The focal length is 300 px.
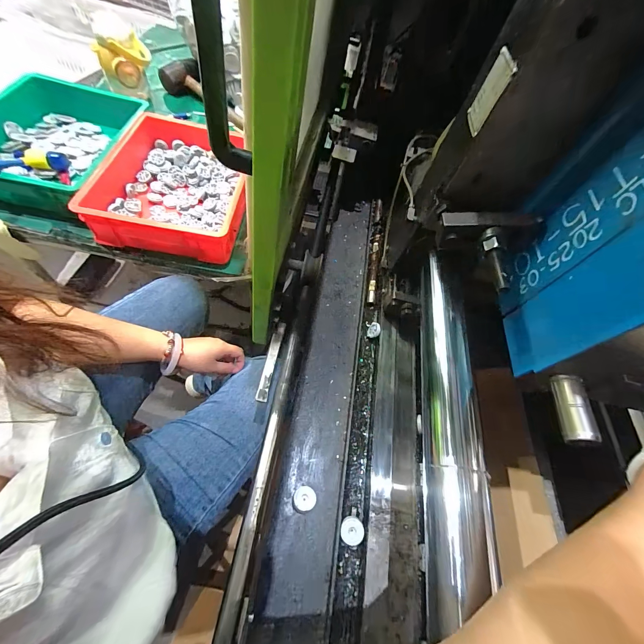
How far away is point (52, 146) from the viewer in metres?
0.676

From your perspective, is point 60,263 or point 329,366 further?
point 60,263

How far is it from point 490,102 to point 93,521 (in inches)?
20.80

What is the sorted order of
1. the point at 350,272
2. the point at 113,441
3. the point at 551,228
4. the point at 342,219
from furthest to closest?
the point at 342,219
the point at 350,272
the point at 551,228
the point at 113,441

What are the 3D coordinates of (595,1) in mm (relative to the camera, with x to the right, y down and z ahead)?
(232, -272, 252)

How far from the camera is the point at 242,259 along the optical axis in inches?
24.10

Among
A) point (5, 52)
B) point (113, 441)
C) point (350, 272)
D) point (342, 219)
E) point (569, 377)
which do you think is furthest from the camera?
point (5, 52)

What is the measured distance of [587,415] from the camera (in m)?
0.302

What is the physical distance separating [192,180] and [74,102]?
1.177ft

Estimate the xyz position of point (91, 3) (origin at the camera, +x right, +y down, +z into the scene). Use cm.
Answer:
(-107.2, -147.9, 138.1)

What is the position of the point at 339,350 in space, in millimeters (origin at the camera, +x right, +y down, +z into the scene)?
(31, 50, 527)

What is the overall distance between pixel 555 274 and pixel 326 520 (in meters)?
0.418

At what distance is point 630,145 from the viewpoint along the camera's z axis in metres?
0.295

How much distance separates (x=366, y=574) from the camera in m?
0.354

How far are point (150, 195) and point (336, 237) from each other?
423mm

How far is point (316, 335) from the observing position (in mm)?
533

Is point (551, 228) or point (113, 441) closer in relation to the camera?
point (113, 441)

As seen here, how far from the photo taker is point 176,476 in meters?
0.429

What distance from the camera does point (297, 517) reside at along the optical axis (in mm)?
391

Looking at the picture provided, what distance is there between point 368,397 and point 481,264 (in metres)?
0.293

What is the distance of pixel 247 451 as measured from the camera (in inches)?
18.62

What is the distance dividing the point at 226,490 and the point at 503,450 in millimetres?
631
